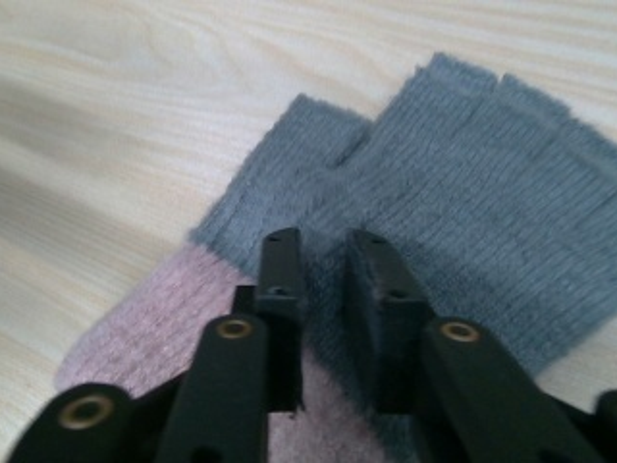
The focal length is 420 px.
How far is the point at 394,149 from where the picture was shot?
5.17 inches

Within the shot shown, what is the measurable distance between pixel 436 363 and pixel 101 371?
0.282ft

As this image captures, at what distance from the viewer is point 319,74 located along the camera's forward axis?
16.9 centimetres

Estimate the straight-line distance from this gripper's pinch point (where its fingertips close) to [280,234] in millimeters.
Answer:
14

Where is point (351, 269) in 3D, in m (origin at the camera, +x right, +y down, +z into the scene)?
(0.010, 0.008, 0.095)

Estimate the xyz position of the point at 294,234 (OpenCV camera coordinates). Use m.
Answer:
(-0.004, 0.001, 0.103)

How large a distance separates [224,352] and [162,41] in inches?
6.72

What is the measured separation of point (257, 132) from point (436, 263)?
3.59 inches

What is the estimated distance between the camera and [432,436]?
0.211ft

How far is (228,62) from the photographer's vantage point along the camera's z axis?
0.177m

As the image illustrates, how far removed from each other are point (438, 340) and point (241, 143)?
0.120 metres

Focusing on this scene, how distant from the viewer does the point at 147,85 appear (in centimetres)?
18.0

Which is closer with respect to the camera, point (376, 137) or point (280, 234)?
point (280, 234)

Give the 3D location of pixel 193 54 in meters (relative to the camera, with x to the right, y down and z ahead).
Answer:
(-0.051, -0.078, 0.181)

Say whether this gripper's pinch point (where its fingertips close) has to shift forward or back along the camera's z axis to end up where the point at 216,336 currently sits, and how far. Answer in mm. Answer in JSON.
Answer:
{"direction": "back", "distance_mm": 47}

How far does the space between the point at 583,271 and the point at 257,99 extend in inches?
4.95

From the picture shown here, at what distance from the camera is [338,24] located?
17.4cm

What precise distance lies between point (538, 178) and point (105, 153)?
160 millimetres

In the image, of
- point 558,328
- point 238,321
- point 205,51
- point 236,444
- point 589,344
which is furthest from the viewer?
point 205,51

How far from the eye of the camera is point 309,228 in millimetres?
120

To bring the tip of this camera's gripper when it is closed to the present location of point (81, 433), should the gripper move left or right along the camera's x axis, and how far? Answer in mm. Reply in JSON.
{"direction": "left", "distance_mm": 29}

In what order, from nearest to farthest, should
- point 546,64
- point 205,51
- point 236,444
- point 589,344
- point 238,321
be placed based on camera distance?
point 236,444 < point 238,321 < point 589,344 < point 546,64 < point 205,51

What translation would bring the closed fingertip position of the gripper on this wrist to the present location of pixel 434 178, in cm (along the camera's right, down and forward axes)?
(3.4, -2.2, 0.8)

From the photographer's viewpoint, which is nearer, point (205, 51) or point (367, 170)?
point (367, 170)

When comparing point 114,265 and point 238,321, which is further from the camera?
point 114,265

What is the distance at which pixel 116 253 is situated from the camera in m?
0.159

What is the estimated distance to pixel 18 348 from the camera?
153 millimetres
